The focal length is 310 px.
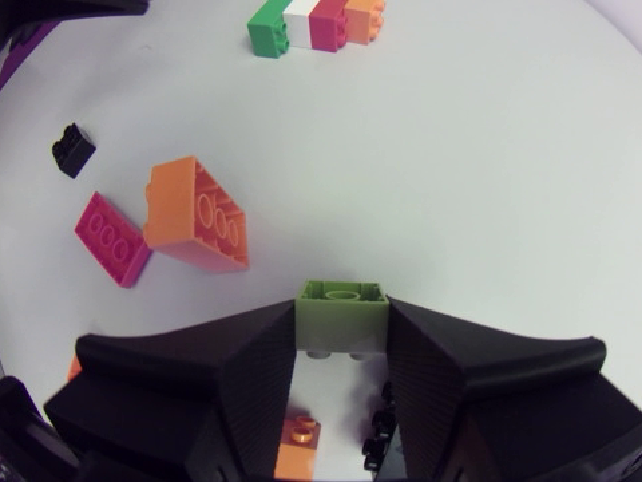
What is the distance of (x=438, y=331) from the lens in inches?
2.48

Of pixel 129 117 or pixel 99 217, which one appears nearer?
pixel 99 217

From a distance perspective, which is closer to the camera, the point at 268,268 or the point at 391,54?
the point at 268,268

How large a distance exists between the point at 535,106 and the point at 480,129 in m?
0.062

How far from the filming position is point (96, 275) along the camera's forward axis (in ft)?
0.522

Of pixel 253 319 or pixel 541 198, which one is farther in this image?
pixel 541 198

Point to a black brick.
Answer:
[379, 431]

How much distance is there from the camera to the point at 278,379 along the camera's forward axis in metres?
0.081

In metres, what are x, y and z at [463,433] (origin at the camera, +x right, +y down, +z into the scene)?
(0.022, 0.032, 0.039)

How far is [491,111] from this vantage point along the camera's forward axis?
0.166 meters

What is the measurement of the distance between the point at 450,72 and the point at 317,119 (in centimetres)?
10.2

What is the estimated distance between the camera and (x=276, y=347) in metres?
0.078

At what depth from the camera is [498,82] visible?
0.563ft

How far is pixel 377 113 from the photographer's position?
0.170 metres

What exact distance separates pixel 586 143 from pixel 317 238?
213 millimetres

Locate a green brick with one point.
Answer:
(341, 300)

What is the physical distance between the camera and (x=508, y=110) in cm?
16.5

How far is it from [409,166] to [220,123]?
0.393 ft

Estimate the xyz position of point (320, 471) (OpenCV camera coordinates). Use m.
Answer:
(-0.003, 0.120, 0.125)
